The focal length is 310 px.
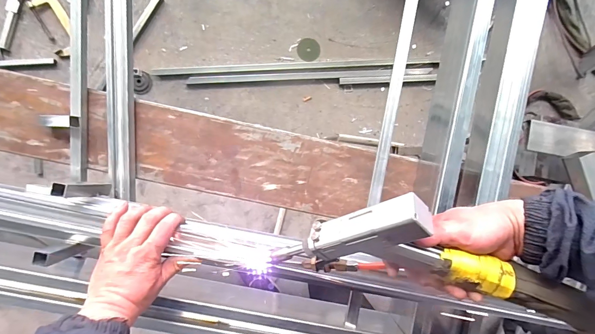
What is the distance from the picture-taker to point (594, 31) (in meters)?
1.364

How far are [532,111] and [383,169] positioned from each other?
120.4 centimetres

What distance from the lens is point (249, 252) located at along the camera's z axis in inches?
17.50

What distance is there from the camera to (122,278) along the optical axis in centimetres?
39.0

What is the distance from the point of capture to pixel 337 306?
58.4 centimetres

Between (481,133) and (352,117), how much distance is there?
2.425 ft

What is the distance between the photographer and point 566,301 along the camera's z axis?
13.70 inches

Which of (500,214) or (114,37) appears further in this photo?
(114,37)

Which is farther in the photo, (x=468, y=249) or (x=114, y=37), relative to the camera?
(x=114, y=37)

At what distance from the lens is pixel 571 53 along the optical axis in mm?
1302

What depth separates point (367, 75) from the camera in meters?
1.304

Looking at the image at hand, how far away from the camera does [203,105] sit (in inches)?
49.29

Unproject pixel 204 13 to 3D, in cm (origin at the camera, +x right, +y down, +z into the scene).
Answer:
(-36.8, -60.6, 122.8)

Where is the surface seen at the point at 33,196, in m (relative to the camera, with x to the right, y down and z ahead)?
(-0.379, 0.042, 0.447)

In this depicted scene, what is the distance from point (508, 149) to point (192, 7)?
118.7 centimetres

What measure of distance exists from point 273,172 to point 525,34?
20.04 inches

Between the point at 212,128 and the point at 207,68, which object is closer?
the point at 212,128

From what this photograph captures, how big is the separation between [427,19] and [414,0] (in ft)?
2.963

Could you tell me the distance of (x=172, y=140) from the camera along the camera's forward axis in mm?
589

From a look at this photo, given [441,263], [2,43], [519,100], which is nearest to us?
[441,263]

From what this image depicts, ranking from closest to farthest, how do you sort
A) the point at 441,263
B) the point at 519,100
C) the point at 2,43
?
the point at 441,263 < the point at 519,100 < the point at 2,43

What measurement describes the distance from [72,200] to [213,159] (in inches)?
8.98

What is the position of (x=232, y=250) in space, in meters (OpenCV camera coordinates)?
(-0.093, 0.120, 0.446)
